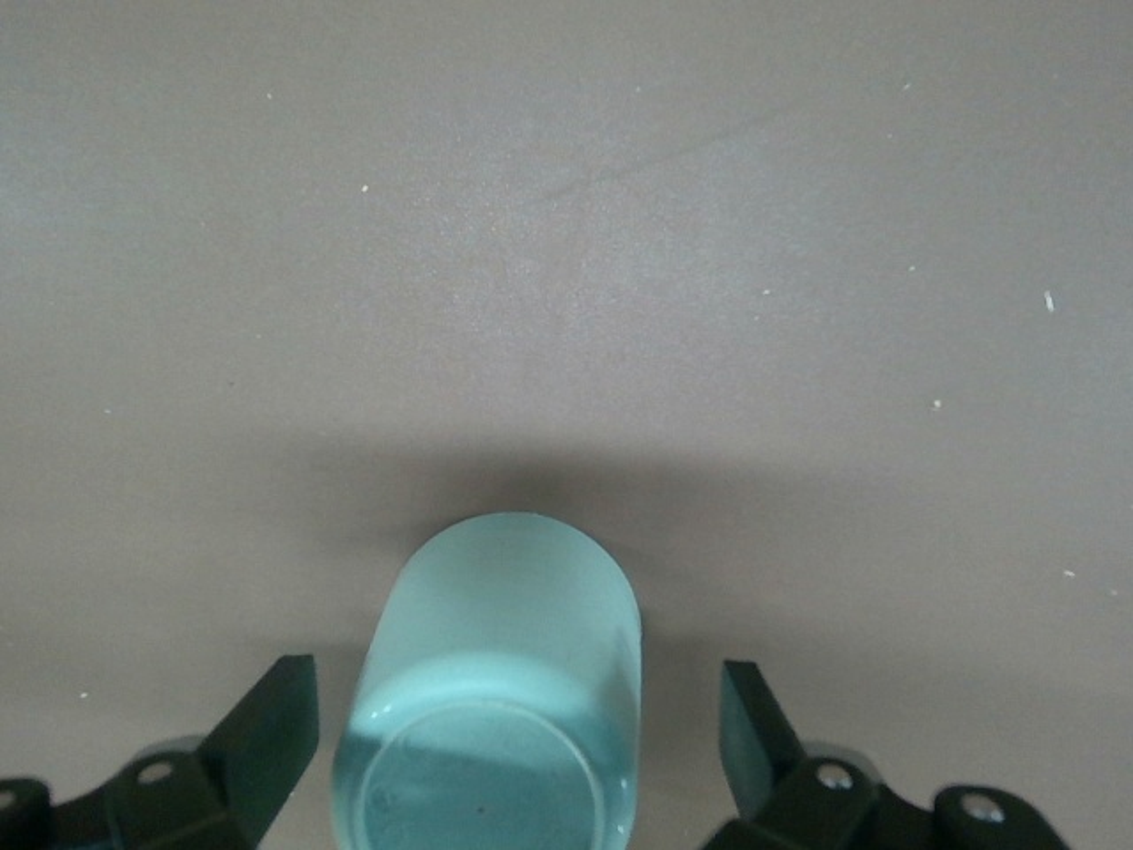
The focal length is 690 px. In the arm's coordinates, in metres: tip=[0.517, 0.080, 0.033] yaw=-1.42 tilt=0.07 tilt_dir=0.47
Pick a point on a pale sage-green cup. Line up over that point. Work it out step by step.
Pale sage-green cup: at (514, 618)
Where the gripper would land: (525, 677)
Gap right in the picture ≈ -0.001 m
Gap up in the picture ≈ 0.022 m
Picture right, in the arm's axes = (cos(yaw), sin(yaw)) = (cos(-1.42), sin(-1.42)) = (0.150, -0.989)
Picture up, in the arm's axes = (-sin(yaw), cos(yaw)) = (0.989, 0.150)
Move = gap right * picture right + gap up * picture up = -0.001 * (0.150, -0.989) + 0.022 * (0.989, 0.150) = (0.022, 0.004) m
New position = tip + move = (0.517, 0.080) + (0.022, 0.004) = (0.539, 0.084) m
Length of the move = sqrt(0.022^2 + 0.004^2) = 0.022 m
Lined up already (within 0.02 m)? 0.022 >= 0.02, so no
